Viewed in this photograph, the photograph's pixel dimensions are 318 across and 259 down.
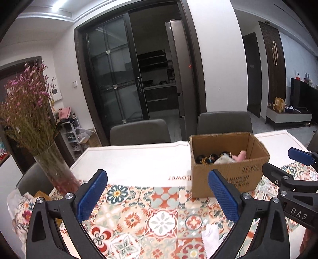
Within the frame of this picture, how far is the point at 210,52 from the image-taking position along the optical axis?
3.335 feet

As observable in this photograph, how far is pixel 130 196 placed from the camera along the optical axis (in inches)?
15.59

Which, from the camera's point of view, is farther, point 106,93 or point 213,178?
point 106,93

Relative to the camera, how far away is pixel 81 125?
1690 millimetres

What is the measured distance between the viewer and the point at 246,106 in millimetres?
1231

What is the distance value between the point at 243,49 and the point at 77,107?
7.908ft

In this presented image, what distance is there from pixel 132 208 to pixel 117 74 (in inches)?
59.85

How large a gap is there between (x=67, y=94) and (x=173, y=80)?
8.875 feet

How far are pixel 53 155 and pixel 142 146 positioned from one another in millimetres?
470

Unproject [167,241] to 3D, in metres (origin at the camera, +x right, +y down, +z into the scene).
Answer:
(0.026, 0.281, 0.237)

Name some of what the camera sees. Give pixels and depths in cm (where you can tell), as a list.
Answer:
- runner [151, 215]: 31.9 cm
- white cloth [210, 239]
- brown cardboard box [229, 175]: 27.2 cm

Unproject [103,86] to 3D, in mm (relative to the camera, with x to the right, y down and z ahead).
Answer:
(-743, -676, 1485)

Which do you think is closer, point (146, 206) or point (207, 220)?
point (207, 220)

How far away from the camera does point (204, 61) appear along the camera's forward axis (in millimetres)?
1082

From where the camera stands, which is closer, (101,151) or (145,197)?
(145,197)

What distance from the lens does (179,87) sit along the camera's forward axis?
1509 millimetres

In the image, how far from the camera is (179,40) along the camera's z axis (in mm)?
1173

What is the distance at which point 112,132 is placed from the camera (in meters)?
0.735
